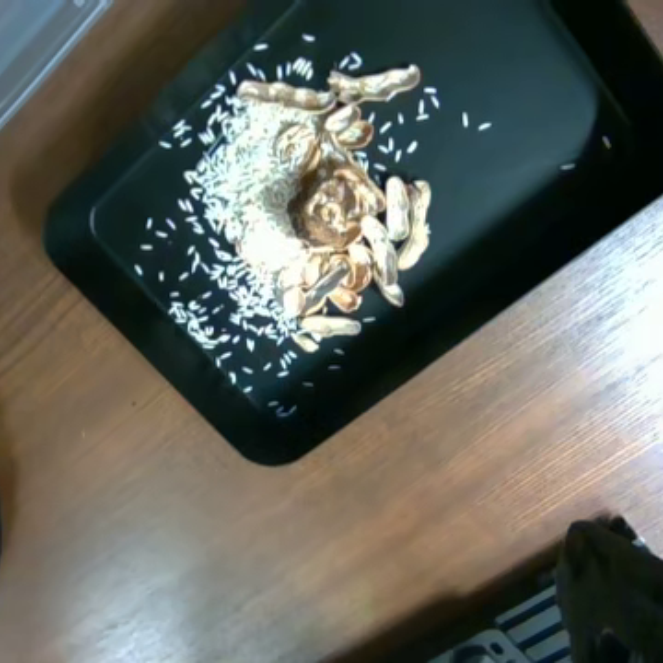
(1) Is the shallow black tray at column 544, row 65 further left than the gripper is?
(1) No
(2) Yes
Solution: (1) No
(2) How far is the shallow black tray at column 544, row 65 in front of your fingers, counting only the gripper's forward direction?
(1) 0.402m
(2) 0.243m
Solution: (2) 0.243m
